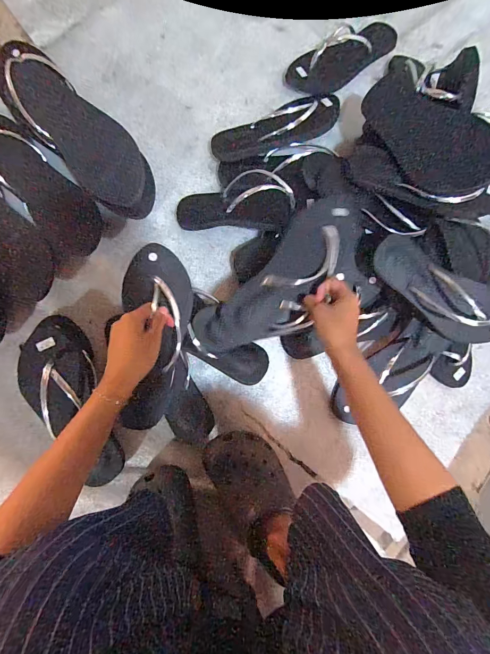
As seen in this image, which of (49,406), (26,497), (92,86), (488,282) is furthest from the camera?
(92,86)

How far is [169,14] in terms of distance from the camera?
61.9 centimetres

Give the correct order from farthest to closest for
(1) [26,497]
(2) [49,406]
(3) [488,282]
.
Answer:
(3) [488,282] → (2) [49,406] → (1) [26,497]

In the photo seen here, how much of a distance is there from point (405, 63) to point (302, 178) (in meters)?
0.243

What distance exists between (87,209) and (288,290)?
1.188ft

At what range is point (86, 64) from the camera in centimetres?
58.8

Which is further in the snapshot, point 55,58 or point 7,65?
point 55,58

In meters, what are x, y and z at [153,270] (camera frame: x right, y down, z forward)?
(-0.133, -0.082, 0.481)

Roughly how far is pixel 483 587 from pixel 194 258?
1.769ft

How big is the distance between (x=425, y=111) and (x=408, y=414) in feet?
1.623

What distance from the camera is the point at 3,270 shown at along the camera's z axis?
0.536m

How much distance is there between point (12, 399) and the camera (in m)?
0.542

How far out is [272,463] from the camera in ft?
1.759

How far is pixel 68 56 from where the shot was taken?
1.929ft

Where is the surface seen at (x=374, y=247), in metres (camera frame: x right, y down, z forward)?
(0.212, -0.129, 0.542)

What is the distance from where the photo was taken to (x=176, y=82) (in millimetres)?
607

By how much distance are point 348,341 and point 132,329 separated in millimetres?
266

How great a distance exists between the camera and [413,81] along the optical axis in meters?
0.526

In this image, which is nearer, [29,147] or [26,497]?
[26,497]

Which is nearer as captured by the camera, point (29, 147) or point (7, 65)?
point (7, 65)

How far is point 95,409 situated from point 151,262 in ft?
0.732

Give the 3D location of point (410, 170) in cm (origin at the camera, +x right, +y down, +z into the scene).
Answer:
(25.5, -24.1, 51.2)

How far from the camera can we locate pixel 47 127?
511mm
